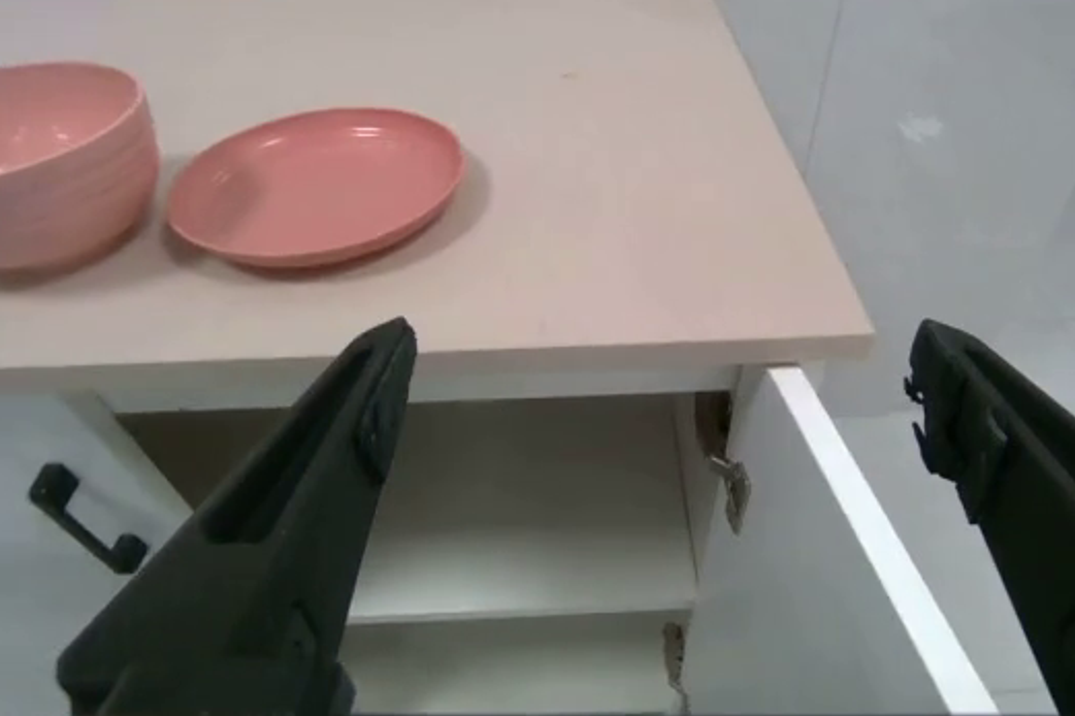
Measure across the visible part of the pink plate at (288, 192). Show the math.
Real span ≈ 16.4 cm
Edge pixels: (167, 213), (462, 164)
Span in the image = √((462 − 167)² + (213 − 164)²) = 299 px
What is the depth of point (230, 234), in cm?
38.2
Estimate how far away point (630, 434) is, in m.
0.710
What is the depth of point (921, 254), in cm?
106.1
